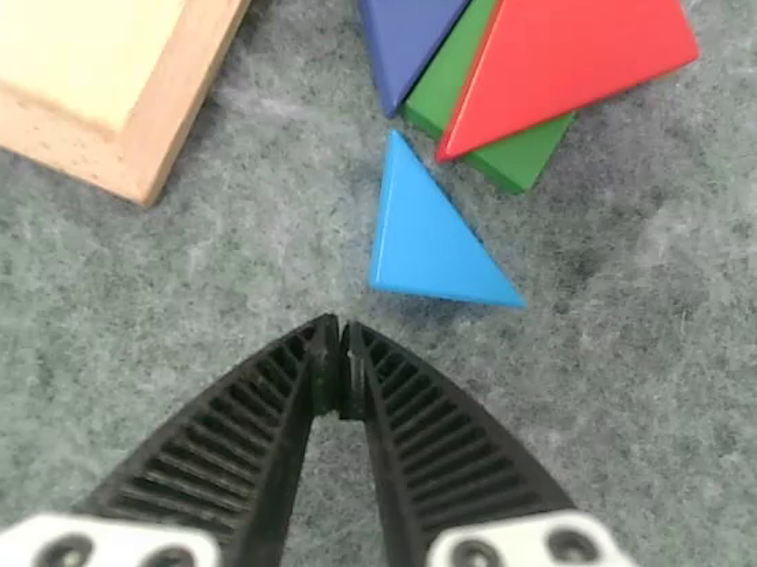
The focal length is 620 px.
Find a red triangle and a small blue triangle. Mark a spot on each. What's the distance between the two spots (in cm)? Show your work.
Red triangle: pixel (588, 23), depth ≈ 14.1 cm
Small blue triangle: pixel (427, 253), depth ≈ 13.5 cm
Gap across the image ≈ 6.4 cm
Depth gap = 14.1 - 13.5 = 0.6 cm
Total distance = √(gap across the image² + depth gap²) = √(6.4² + 0.6²) = 6.4 cm
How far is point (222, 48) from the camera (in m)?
0.14
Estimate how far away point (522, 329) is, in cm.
14.9
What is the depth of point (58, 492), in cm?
12.6
